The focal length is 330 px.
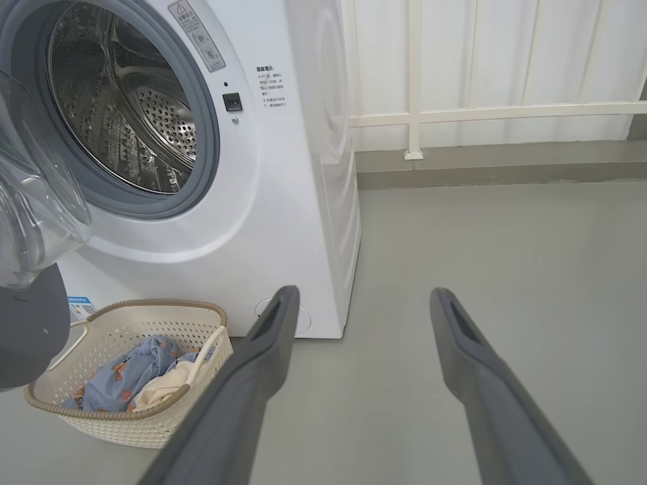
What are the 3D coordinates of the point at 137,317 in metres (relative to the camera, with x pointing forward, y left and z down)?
(0.669, 0.357, 0.144)

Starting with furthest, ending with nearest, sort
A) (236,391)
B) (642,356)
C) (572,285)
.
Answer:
1. (572,285)
2. (642,356)
3. (236,391)

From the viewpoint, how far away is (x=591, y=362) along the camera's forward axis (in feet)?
1.74

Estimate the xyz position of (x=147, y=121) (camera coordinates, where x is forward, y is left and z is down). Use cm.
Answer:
(77.1, 39.2, -27.0)

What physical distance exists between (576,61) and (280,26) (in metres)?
1.14

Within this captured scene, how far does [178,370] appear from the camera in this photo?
1.824ft

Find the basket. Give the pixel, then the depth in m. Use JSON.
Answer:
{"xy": [126, 418], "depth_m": 0.444}

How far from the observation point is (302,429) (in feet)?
1.74

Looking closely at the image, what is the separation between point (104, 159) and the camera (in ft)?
2.08

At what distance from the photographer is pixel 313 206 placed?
486 mm

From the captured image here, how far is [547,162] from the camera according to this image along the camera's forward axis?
1096mm

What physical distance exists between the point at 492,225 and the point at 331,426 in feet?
2.36

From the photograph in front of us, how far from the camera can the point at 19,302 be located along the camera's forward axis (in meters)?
0.33

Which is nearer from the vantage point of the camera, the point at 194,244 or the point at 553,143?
the point at 194,244

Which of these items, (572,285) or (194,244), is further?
(572,285)

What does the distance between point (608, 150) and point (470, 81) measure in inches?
22.63

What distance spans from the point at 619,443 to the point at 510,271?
402mm

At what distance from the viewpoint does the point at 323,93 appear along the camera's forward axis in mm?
524
